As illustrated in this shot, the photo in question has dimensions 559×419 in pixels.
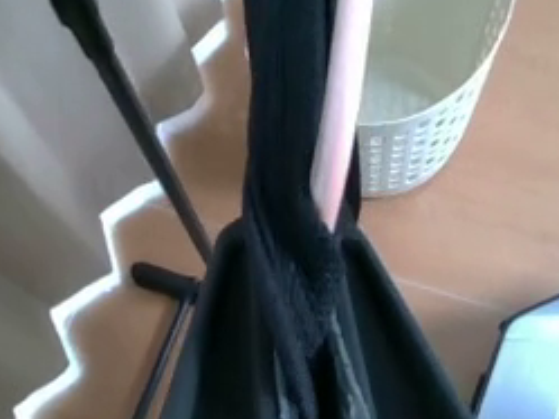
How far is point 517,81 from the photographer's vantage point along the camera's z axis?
1.499 metres

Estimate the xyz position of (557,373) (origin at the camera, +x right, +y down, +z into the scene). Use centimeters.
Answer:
(36.9, 22.0, 97.0)

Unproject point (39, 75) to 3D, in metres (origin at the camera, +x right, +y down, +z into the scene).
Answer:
(-0.309, -0.171, 0.925)

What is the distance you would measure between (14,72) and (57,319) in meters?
0.489

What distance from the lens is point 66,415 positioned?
1.252 metres

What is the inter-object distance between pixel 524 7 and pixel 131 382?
1.102 metres

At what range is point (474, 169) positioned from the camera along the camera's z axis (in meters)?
1.425

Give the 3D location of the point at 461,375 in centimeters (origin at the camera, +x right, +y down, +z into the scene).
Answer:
(31.0, 28.7, 124.3)

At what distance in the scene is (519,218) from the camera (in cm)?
137.0

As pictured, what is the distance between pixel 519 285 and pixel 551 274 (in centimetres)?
5.9

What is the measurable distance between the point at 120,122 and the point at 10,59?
28.1 cm

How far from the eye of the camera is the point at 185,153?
4.825 feet

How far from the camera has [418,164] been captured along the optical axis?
1.281 metres

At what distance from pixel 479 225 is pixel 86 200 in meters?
0.717

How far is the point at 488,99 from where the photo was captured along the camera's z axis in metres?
1.487

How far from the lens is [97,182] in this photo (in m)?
1.145

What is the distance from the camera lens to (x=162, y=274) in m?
1.342
